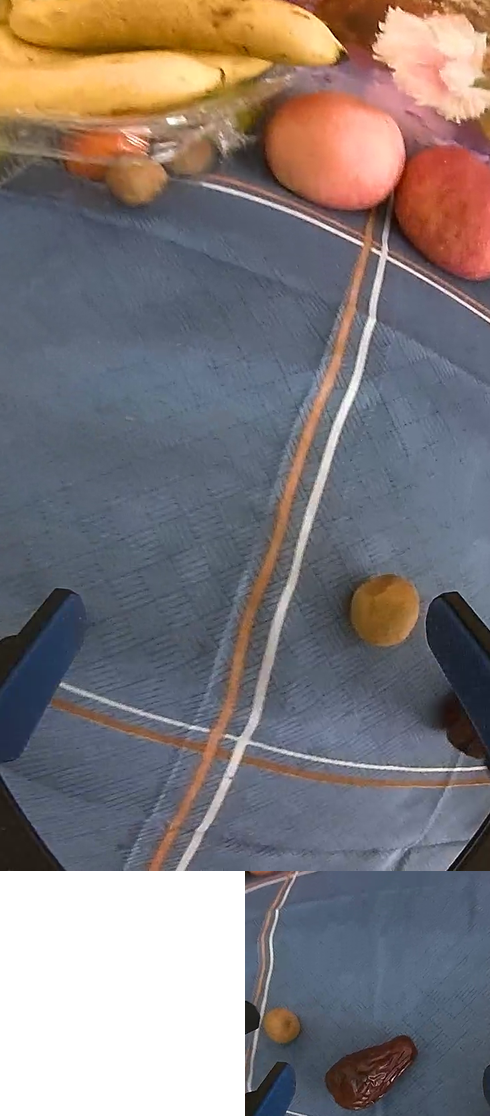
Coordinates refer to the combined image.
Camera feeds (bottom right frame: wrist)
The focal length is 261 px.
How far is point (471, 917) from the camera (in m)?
0.170
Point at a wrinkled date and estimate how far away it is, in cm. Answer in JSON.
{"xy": [370, 1071], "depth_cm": 13.3}
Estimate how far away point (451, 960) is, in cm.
16.4
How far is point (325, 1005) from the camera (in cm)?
17.9
